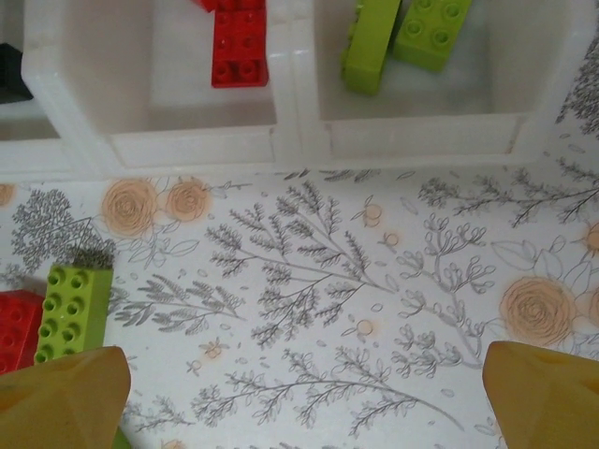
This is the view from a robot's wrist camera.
Q1. How far is the tray located at x=299, y=140 from the green lego located at x=73, y=313?
A1. 17.3 centimeters

Q2. Distance between the red lego located at x=16, y=328 and point x=299, y=23 please
A2. 24.6 centimeters

Q3. In this photo, does the tray located at x=299, y=140 lie less than 10 centimeters from the point the shot was taken from?
A3. no

